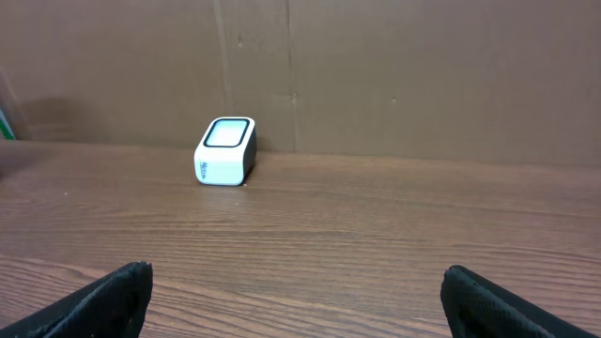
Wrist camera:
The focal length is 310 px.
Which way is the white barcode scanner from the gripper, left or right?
left
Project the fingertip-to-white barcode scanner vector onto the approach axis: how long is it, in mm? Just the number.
409
